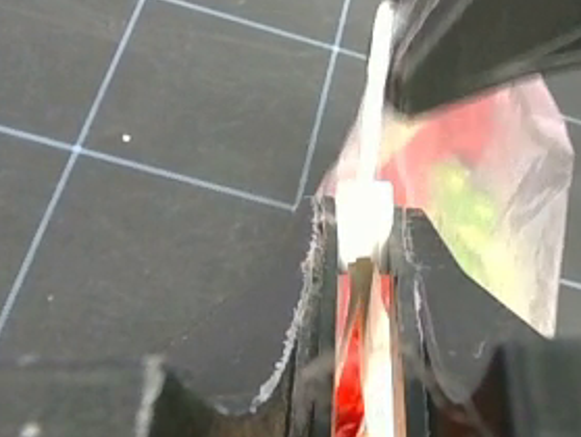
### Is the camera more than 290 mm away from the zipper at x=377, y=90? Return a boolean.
false

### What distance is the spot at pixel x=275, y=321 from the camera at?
9.3 cm

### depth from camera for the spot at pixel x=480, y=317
9.2 cm

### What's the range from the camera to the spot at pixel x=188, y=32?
44.0 cm

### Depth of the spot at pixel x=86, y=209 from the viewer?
38.9 cm

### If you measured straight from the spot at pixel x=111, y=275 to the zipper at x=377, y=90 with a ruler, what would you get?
25.5 cm

